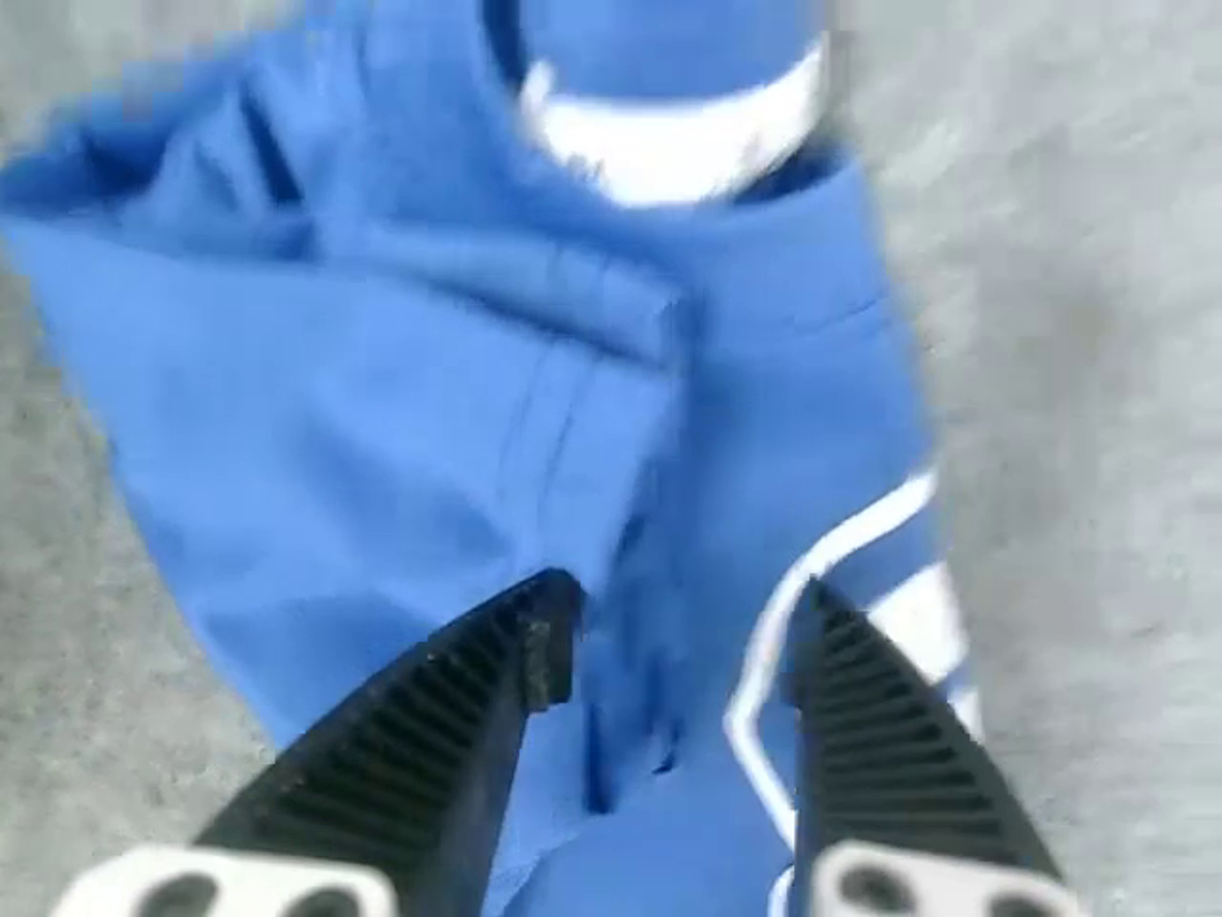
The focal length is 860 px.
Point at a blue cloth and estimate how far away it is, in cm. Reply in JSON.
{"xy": [384, 423], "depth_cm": 13.0}
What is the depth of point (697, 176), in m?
0.126
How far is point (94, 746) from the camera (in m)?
0.160
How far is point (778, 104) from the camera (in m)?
0.124
